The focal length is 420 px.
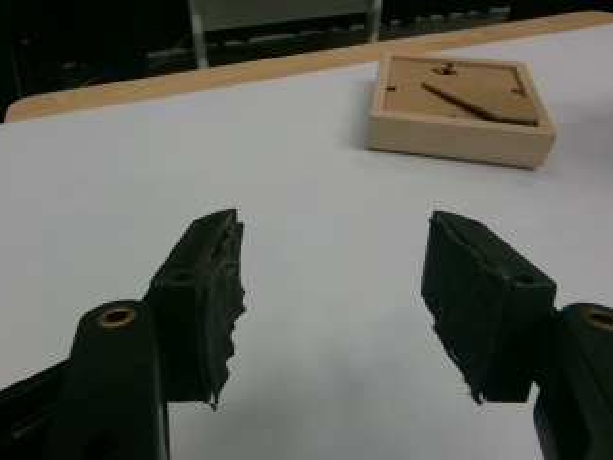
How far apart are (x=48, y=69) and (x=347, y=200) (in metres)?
1.836

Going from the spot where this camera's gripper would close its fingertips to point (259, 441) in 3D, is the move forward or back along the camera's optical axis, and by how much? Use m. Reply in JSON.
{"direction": "forward", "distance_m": 0.046}

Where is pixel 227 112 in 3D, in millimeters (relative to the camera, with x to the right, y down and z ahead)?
(-67, -100, 350)

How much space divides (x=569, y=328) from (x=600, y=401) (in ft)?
0.050

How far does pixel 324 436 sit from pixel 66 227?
0.191 m

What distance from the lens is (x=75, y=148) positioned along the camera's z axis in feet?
1.003

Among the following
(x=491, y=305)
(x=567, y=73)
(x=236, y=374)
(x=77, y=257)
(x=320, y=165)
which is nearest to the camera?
(x=491, y=305)

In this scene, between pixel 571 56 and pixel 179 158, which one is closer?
pixel 179 158

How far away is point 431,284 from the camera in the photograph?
10.9 cm

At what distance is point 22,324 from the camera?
0.638ft

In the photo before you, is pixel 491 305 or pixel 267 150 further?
pixel 267 150

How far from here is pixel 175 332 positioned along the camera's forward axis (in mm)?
74

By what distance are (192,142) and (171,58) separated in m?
1.794

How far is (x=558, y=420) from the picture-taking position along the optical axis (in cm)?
6.7

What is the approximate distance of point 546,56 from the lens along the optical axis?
0.448 metres

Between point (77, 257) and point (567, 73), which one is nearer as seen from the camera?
point (77, 257)

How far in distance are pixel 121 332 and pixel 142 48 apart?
1.670 m

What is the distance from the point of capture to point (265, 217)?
9.98 inches

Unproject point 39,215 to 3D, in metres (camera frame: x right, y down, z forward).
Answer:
(-0.166, -0.009, 0.251)

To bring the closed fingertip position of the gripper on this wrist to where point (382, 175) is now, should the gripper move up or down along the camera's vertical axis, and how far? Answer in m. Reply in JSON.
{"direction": "up", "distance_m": 0.045}

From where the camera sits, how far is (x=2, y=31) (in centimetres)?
109.1

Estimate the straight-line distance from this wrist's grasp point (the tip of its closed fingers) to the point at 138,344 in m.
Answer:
0.061

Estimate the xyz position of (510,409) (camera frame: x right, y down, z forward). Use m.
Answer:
(0.083, 0.073, 0.171)

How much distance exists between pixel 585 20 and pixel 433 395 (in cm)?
64.4

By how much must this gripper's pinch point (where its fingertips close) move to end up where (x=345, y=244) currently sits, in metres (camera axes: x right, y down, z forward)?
(0.016, 0.001, 0.125)

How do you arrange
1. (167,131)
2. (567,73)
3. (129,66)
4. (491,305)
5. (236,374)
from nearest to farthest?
(491,305)
(236,374)
(167,131)
(567,73)
(129,66)

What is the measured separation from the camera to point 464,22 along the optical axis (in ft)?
7.456
